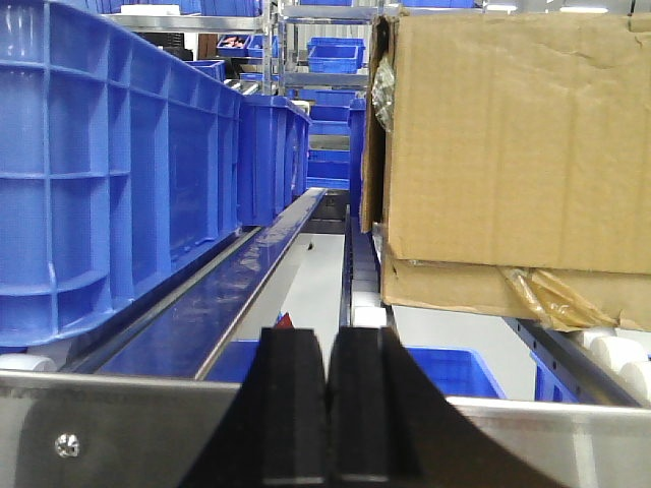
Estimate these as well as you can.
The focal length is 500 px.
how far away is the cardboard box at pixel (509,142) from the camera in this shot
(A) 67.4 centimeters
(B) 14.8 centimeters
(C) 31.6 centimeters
C
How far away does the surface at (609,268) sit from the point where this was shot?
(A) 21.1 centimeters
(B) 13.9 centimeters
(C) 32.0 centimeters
C
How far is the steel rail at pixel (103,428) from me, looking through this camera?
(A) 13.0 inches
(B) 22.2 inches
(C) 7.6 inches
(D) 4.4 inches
C
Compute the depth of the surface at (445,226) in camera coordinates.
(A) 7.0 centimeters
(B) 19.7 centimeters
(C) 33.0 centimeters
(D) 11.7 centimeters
C
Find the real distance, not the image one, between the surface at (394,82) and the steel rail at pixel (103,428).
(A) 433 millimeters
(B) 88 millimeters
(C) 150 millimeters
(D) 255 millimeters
D
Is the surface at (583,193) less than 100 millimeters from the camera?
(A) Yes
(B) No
B
